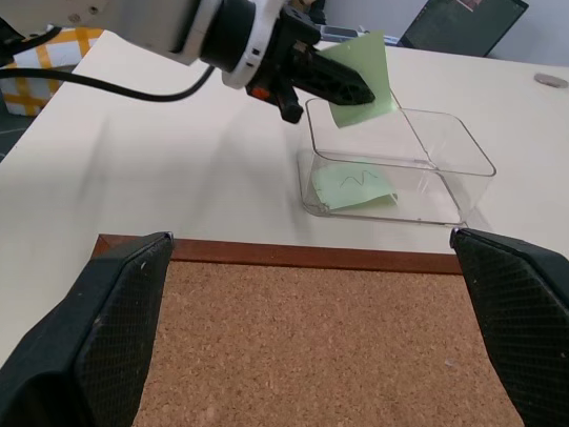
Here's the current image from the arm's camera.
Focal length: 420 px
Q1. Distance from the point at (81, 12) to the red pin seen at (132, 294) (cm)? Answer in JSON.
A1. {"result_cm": null}

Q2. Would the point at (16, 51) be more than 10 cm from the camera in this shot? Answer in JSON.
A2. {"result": true}

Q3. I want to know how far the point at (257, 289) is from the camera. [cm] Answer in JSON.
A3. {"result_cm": 25.9}

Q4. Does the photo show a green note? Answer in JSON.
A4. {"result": true}

